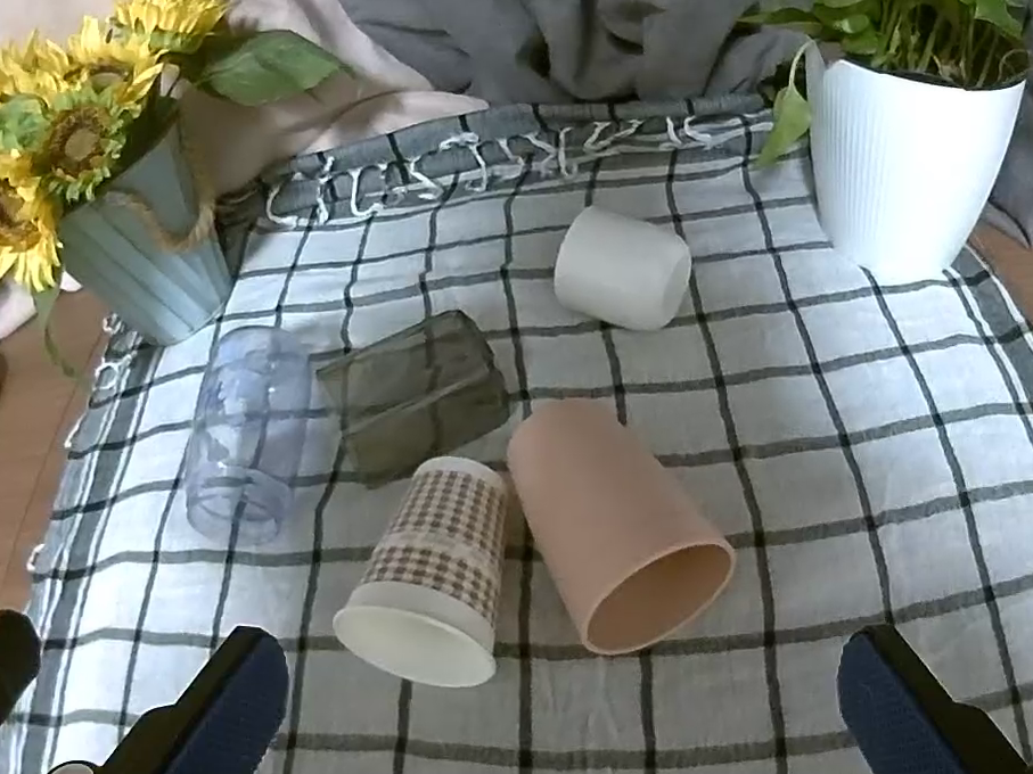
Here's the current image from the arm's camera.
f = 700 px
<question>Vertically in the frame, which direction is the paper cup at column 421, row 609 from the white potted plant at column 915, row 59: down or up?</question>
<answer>down</answer>
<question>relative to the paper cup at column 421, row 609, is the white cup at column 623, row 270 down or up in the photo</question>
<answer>up</answer>
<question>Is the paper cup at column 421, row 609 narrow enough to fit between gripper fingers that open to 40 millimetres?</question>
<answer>no</answer>
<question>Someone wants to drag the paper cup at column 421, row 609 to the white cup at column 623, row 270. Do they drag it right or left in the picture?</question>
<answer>right</answer>
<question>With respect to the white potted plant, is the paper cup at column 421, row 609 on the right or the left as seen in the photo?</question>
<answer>left</answer>
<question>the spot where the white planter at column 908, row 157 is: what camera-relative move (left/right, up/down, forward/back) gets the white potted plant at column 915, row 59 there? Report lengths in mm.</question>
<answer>15 millimetres left, 68 millimetres down and 3 millimetres forward</answer>
